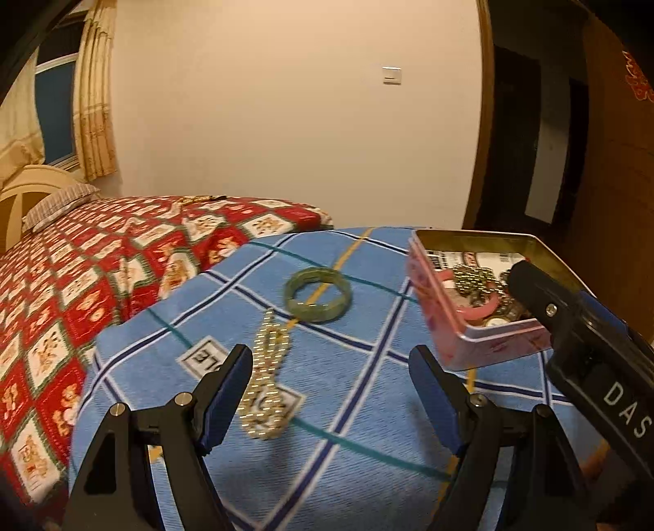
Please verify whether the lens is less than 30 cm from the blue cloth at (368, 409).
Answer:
Yep
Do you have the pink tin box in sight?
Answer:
Yep
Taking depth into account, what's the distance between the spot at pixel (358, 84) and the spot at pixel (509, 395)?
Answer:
131.5 cm or so.
